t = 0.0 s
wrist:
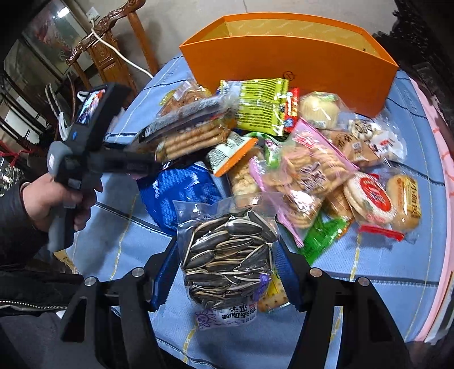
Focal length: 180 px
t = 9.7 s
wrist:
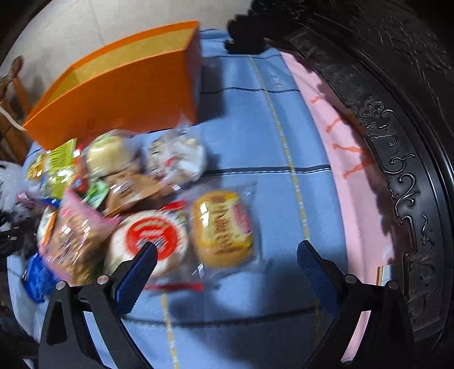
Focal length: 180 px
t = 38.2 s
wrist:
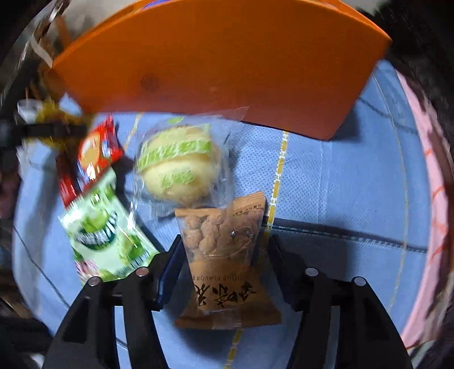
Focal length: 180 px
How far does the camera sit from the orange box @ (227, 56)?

88 mm

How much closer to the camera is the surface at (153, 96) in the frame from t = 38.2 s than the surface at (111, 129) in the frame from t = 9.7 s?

66 mm

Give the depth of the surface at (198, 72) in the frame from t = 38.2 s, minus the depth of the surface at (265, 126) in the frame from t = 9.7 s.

-125 mm

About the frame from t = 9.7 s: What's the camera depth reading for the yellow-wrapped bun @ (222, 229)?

141 mm

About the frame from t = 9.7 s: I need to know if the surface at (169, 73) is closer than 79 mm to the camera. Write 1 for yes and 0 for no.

0

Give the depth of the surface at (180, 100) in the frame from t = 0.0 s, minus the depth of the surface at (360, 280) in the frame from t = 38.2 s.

153 mm

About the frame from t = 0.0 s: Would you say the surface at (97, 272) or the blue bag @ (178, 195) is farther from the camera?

The surface at (97, 272)

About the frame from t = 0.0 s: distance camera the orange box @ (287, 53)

169 mm

